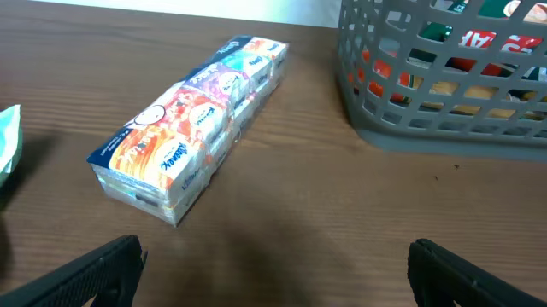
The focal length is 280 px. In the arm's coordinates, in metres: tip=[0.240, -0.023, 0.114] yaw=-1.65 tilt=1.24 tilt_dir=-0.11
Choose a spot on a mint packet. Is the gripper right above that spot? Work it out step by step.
Mint packet: at (10, 115)
Spot straight below the gripper: below the picture
Gap right in the picture ≈ -0.215 m
Gap up in the picture ≈ 0.138 m
Picture right, in the arm's axes = (cos(yaw), sin(yaw)) = (cos(-1.65), sin(-1.65)) = (-0.079, -0.997)
Picture up, in the arm's axes = (-sin(yaw), cos(yaw)) = (0.997, -0.079)
Move = gap right × picture right + gap up × picture up = -0.215 × (-0.079, -0.997) + 0.138 × (0.997, -0.079) = (0.155, 0.203) m
Goal = tip + move = (0.240, -0.023) + (0.155, 0.203) = (0.395, 0.180) m
Length of the move = √(0.155² + 0.203²) = 0.255 m
Lined up (within 0.02 m)? 0.255 ≥ 0.02, so no
